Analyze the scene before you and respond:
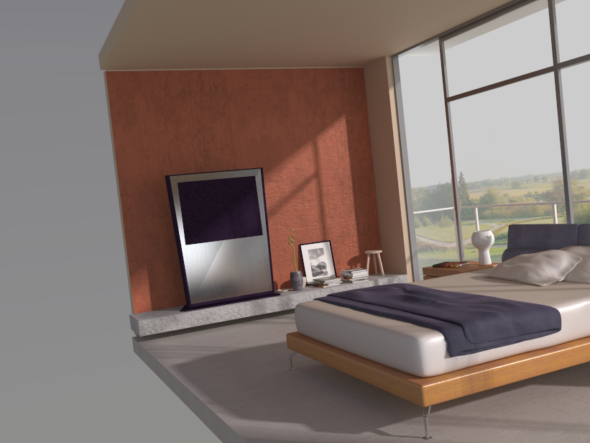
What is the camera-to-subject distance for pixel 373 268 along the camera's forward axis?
8924 mm

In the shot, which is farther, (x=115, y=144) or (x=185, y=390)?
(x=115, y=144)

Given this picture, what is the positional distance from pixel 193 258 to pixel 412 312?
3738 millimetres

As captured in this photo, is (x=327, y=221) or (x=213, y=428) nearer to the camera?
(x=213, y=428)

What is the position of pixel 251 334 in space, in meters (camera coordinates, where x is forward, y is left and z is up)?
(7.02, 0.48, -1.24)

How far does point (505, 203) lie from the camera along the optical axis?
79.3 feet

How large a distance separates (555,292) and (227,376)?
270 centimetres

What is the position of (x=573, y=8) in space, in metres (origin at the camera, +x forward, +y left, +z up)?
(23.12, -10.12, 7.71)

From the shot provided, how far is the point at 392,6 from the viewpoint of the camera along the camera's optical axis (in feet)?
20.1

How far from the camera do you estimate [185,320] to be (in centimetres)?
725

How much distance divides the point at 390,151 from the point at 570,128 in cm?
1752

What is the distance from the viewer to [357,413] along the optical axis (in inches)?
162

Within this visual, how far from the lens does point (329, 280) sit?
26.5 feet

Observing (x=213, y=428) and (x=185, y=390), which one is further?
(x=185, y=390)

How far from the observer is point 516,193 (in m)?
24.0

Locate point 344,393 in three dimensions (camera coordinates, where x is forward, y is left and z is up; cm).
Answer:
(458, -36, -124)

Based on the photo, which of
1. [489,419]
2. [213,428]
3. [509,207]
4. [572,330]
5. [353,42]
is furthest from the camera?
[509,207]

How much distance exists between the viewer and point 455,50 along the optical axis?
2432 cm

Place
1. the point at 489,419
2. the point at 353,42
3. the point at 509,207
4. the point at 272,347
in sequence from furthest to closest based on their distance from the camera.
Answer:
1. the point at 509,207
2. the point at 353,42
3. the point at 272,347
4. the point at 489,419

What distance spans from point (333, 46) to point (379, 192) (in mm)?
2258

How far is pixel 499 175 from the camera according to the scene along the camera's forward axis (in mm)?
24179

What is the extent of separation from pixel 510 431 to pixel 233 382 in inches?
92.8

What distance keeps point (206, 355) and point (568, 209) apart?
3734mm
